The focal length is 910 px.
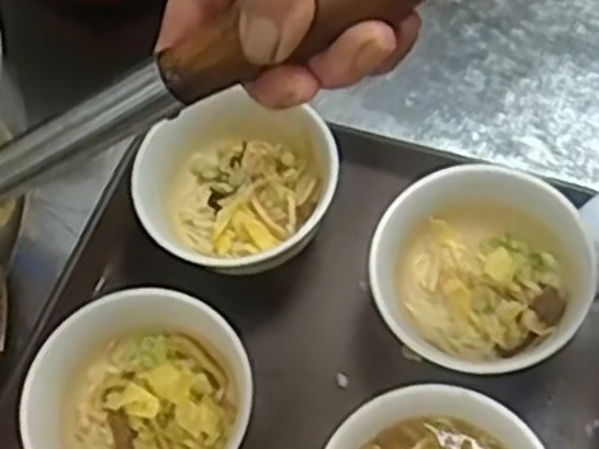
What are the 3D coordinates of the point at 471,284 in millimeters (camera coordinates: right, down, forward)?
(107, 37, 563)

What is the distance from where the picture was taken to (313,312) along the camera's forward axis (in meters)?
0.616

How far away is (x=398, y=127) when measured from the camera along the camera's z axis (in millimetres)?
674

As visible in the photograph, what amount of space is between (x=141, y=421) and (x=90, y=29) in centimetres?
39.7

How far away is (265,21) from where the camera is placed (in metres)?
0.274

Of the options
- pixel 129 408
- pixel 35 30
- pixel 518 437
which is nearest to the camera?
pixel 518 437

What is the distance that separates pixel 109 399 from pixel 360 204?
8.24 inches

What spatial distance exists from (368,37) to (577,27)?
47.9 centimetres

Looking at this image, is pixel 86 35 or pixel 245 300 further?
pixel 86 35

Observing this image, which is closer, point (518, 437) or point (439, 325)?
point (518, 437)

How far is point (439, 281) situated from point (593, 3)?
0.947 feet

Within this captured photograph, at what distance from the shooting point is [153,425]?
0.548 meters

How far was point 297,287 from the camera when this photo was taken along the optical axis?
0.623 metres

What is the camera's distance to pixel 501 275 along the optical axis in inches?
22.24

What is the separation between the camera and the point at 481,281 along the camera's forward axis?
1.841 feet

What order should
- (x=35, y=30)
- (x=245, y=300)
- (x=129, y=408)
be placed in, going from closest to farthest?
(x=129, y=408) < (x=245, y=300) < (x=35, y=30)

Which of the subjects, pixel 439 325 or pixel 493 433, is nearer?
pixel 493 433

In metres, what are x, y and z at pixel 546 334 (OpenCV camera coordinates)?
(0.146, 0.065, 0.536)

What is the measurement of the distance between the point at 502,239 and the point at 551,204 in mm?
43

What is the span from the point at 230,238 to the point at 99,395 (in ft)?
0.422

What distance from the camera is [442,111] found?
0.684m

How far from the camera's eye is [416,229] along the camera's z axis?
1.911 feet

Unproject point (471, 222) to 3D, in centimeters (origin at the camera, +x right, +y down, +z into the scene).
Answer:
(11.0, -0.1, 58.1)
